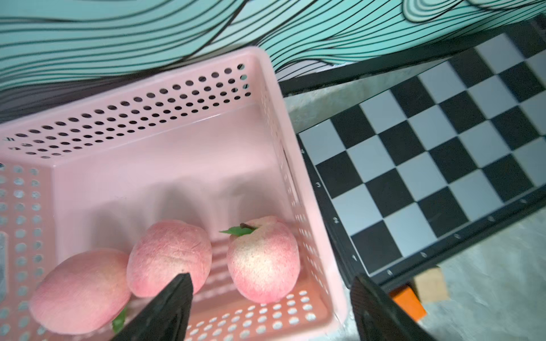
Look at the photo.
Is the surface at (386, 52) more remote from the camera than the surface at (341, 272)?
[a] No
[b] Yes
b
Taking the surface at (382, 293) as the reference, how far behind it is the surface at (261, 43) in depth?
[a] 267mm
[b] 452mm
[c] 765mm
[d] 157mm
d
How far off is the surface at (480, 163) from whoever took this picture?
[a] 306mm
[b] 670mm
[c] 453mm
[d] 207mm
d
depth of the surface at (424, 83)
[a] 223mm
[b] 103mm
a
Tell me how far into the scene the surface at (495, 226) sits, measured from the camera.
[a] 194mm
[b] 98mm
a
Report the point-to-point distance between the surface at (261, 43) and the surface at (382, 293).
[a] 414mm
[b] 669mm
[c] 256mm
c
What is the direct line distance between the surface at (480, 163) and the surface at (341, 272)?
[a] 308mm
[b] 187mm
b
